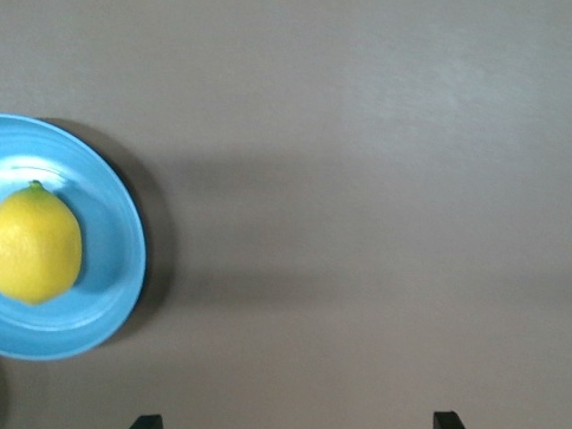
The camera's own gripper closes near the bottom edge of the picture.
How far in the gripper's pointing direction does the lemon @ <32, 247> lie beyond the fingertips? 16.6 cm
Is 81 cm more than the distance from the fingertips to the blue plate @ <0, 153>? Yes
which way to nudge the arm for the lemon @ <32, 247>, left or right Left
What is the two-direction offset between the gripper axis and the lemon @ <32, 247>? 19.9 cm to the left, 4.5 cm up
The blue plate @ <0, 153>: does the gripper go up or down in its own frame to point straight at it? Up
